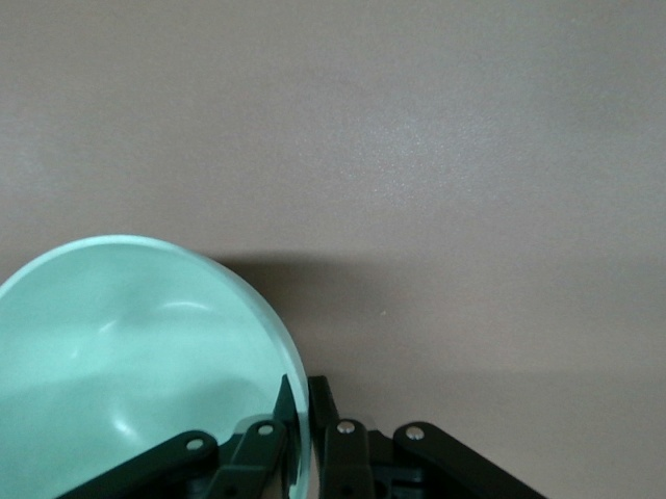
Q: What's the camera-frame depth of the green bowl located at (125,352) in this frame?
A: Estimated at 16.8 cm.
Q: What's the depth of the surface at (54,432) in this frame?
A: Estimated at 15.6 cm.
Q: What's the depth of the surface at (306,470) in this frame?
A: Estimated at 12.9 cm.
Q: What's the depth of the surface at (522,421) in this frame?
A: Estimated at 18.8 cm.
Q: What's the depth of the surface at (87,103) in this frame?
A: Estimated at 17.7 cm.
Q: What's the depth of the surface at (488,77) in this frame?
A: Estimated at 17.5 cm.
